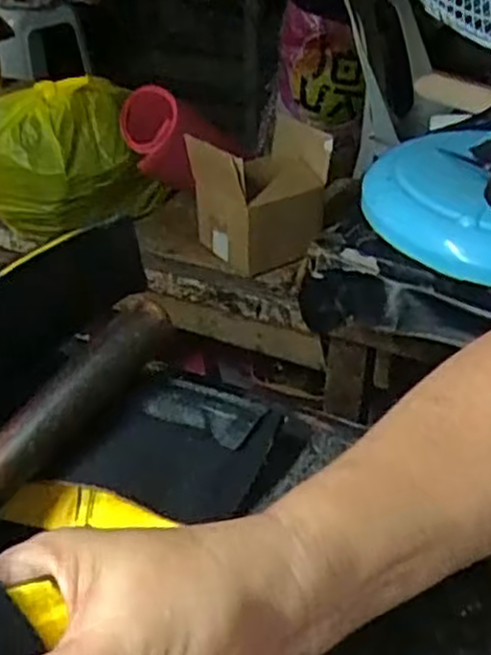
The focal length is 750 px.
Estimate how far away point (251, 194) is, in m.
0.964
